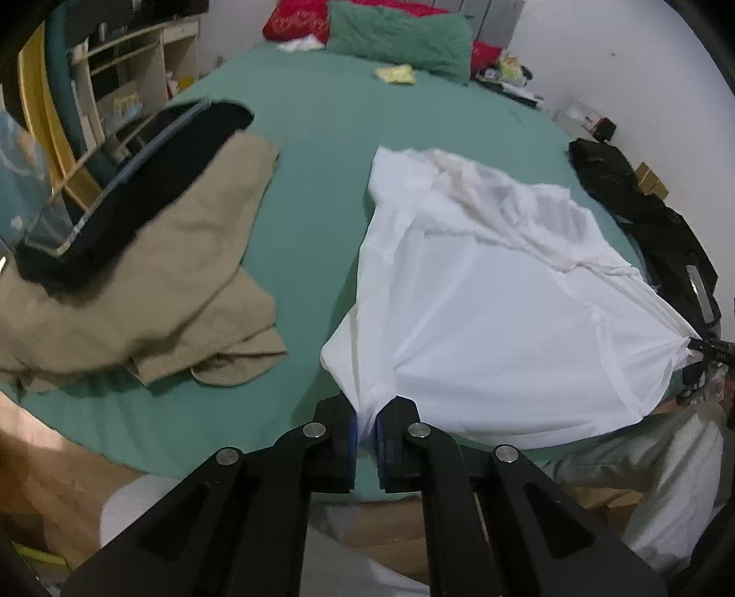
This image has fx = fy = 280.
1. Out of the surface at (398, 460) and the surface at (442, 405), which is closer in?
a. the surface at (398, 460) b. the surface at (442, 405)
a
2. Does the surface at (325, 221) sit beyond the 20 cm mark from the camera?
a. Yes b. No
a
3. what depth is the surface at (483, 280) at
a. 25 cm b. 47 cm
a
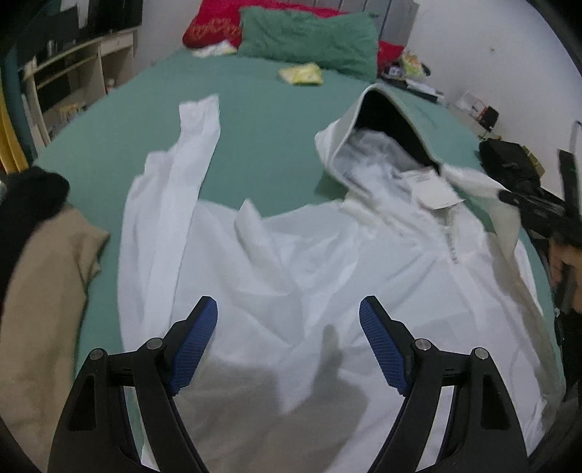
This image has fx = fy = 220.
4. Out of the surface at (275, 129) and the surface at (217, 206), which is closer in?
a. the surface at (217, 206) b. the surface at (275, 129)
a
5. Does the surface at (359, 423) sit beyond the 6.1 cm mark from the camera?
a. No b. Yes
b
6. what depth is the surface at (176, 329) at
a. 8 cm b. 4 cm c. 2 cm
a
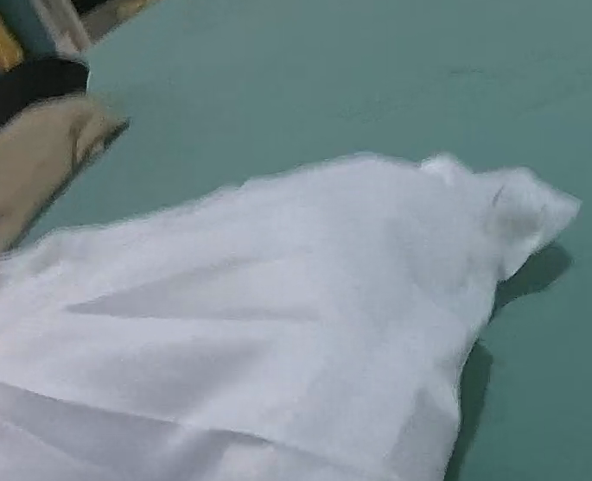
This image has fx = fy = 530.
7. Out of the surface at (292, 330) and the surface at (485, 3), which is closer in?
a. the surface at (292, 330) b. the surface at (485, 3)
a
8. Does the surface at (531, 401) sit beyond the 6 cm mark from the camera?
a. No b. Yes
b
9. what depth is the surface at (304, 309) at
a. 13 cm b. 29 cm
a
